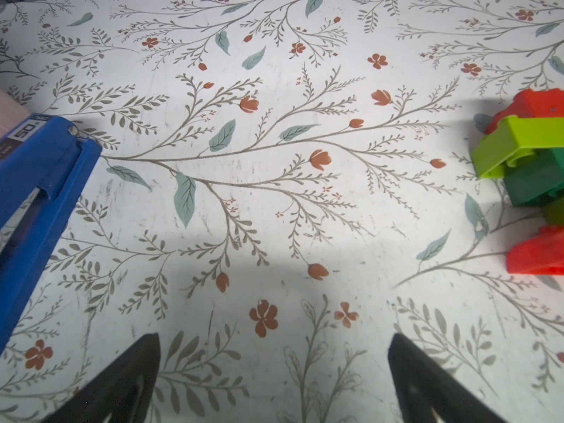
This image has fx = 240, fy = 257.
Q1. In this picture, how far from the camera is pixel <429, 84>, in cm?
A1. approximately 19.8 centimetres

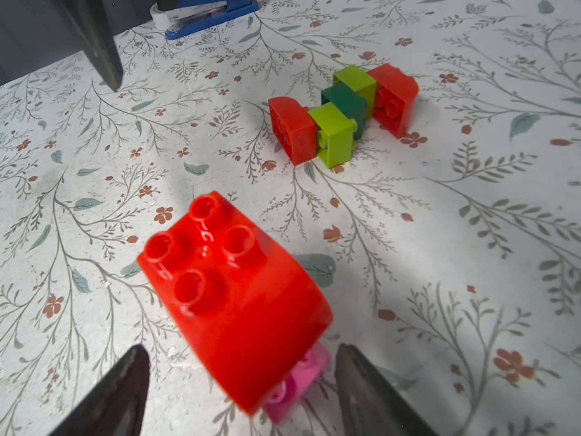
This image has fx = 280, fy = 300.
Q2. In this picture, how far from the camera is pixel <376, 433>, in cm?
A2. approximately 7.6 centimetres

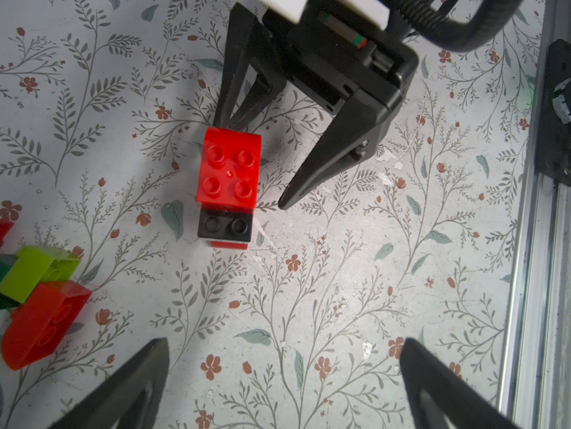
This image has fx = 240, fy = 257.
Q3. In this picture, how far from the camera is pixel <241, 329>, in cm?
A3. approximately 20.6 centimetres

